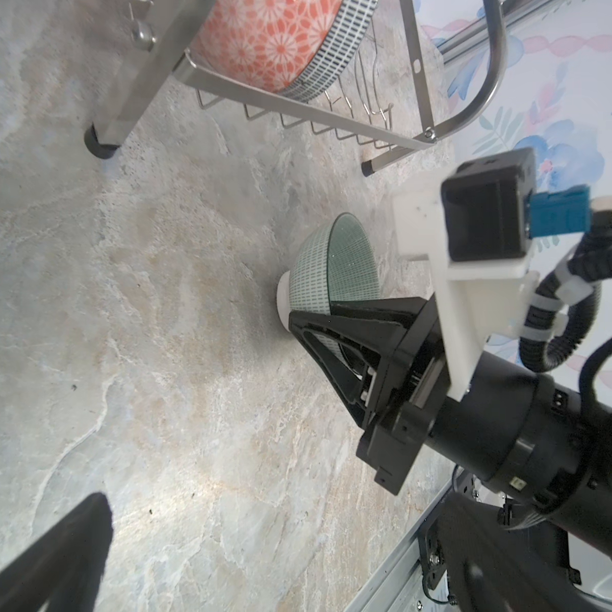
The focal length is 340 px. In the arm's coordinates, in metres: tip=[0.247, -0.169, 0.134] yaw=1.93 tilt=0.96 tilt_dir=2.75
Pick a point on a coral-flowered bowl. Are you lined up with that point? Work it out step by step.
Coral-flowered bowl: at (263, 42)
Where the gripper would land if it went straight down: (110, 448)
Error right in the picture ≈ 0.014 m
Error up in the picture ≈ 0.168 m
Picture right, in the arm's axes = (cos(yaw), sin(yaw)) = (cos(1.93), sin(1.93)) = (-0.352, 0.936)
Picture up, in the arm's axes = (-sin(yaw), cos(yaw)) = (-0.936, -0.352)
Move = error right · picture right + error up · picture up = 0.014 · (-0.352, 0.936) + 0.168 · (-0.936, -0.352) = (-0.162, -0.046) m
Target = tip + move = (0.247, -0.169) + (-0.162, -0.046) = (0.085, -0.215) m
Length of the move = √((-0.162)² + (-0.046)²) = 0.168 m
Lined up (within 0.02 m)? 0.168 ≥ 0.02, so no
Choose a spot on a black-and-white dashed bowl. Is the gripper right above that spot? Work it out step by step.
Black-and-white dashed bowl: at (344, 47)
Where the gripper would land if it went straight down: (110, 448)
Error right in the picture ≈ 0.052 m
Error up in the picture ≈ 0.180 m
Picture right, in the arm's axes = (cos(yaw), sin(yaw)) = (cos(1.93), sin(1.93)) = (-0.352, 0.936)
Picture up, in the arm's axes = (-sin(yaw), cos(yaw)) = (-0.936, -0.352)
Move = error right · picture right + error up · picture up = 0.052 · (-0.352, 0.936) + 0.180 · (-0.936, -0.352) = (-0.187, -0.015) m
Target = tip + move = (0.247, -0.169) + (-0.187, -0.015) = (0.060, -0.184) m
Length of the move = √((-0.187)² + (-0.015)²) = 0.188 m
Lined up (within 0.02 m)? 0.188 ≥ 0.02, so no
